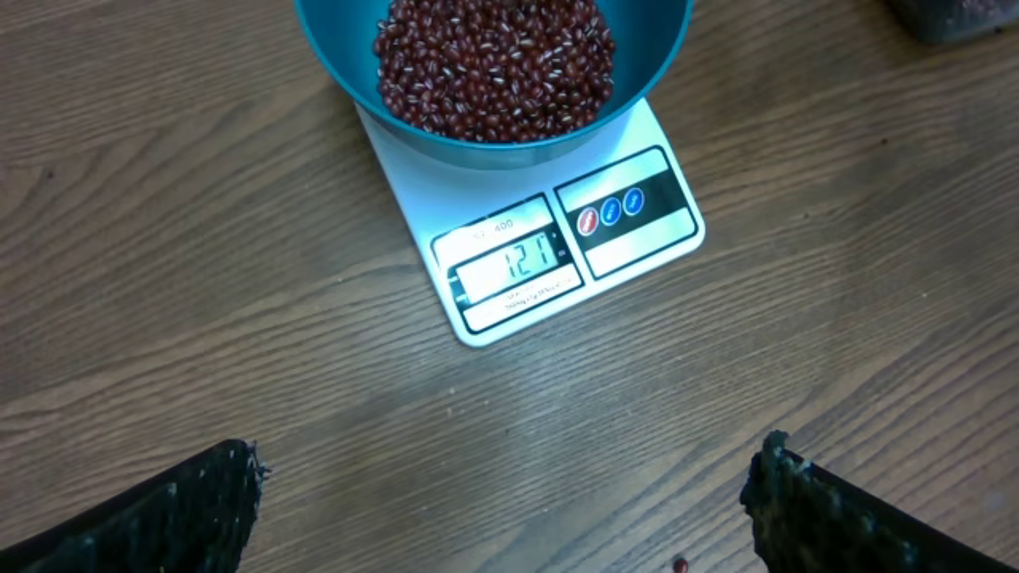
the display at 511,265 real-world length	2 inches
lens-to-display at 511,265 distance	11 inches
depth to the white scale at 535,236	11 inches
